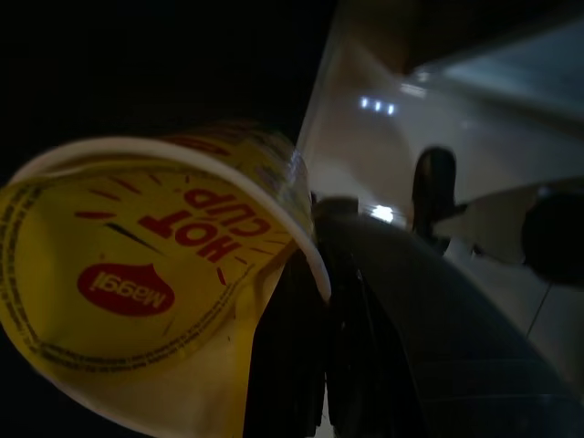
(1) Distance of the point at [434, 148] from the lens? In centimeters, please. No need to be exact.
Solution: ~69 cm
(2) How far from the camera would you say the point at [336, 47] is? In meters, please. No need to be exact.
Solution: ~0.66 m
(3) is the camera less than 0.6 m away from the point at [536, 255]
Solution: yes
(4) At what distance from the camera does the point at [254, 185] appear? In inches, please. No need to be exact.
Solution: ~3 in
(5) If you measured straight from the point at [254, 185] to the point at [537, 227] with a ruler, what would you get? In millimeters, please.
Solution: ~374 mm
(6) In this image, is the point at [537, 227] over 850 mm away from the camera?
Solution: no
